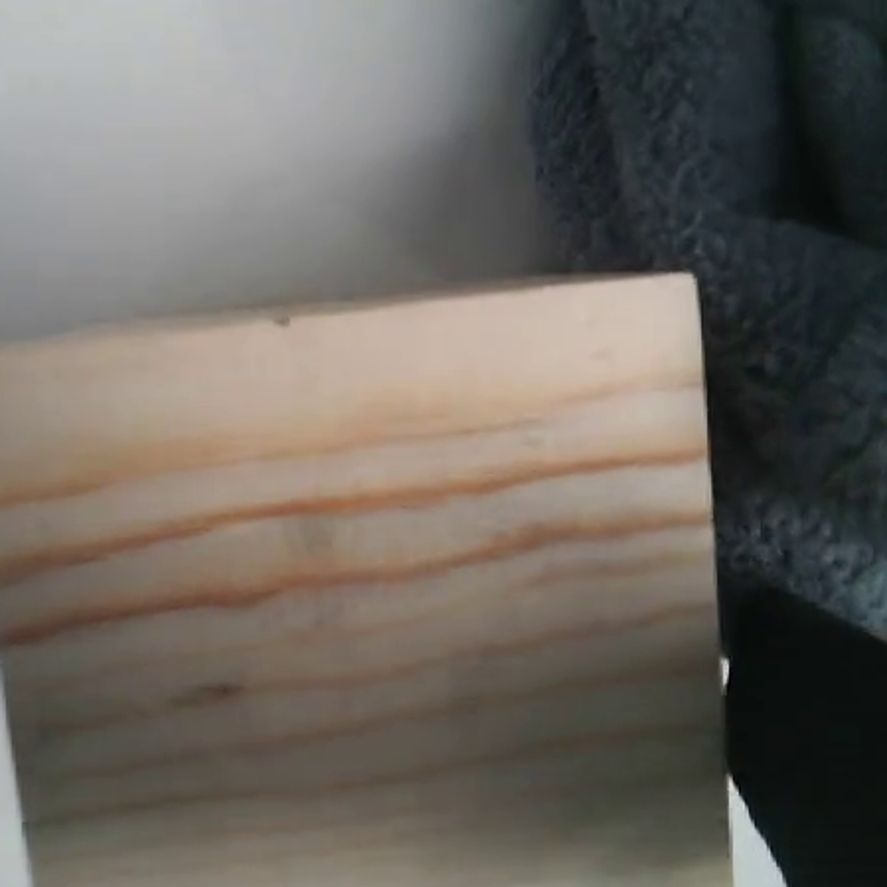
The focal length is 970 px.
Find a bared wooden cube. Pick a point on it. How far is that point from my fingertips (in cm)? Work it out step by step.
Where the fingertips would meet: at (333, 707), depth ≈ 12.0 cm
Bared wooden cube: at (340, 595), depth ≈ 10.4 cm
Forward = object depth - fingertip depth = 10.4 - 12.0 = -1.6 cm
Right of the fingertips ≈ 0.1 cm
Down from the fingertips ≈ -1.6 cm
Total distance = √(forward² + right² + down²) = √((-1.6)² + 0.1² + (-1.6)²) = 2.3 cm
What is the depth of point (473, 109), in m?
0.174
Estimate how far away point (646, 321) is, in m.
0.103
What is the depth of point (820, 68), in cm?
14.6
